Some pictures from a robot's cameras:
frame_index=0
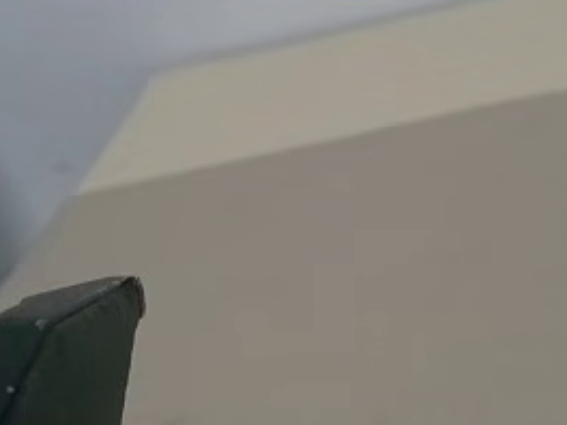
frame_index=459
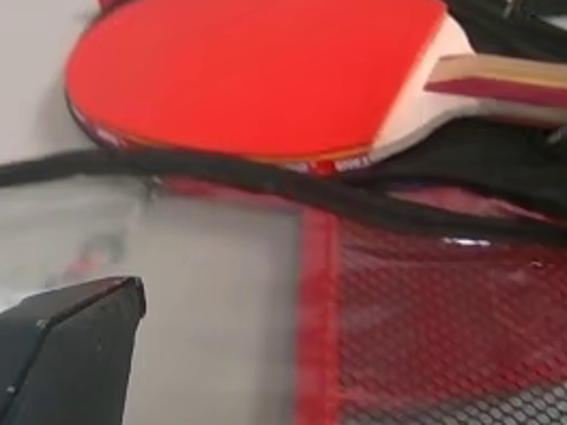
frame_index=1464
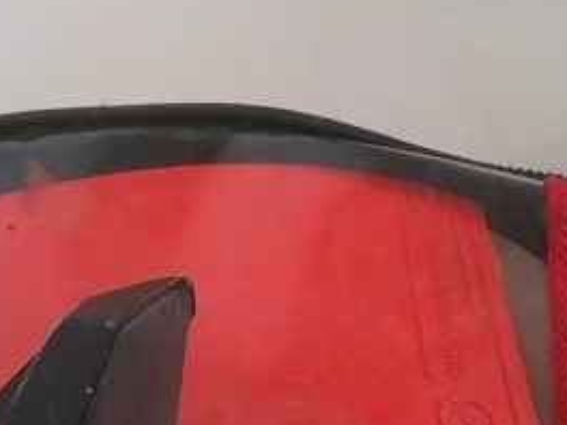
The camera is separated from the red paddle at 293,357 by 12.4 cm.
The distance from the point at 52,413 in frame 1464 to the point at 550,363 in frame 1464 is 7.0 cm.
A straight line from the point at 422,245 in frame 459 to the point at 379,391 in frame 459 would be 6.1 cm long.
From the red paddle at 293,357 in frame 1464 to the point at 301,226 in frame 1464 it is 2.5 cm.
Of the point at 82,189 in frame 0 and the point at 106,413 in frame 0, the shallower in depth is the point at 106,413 in frame 0.
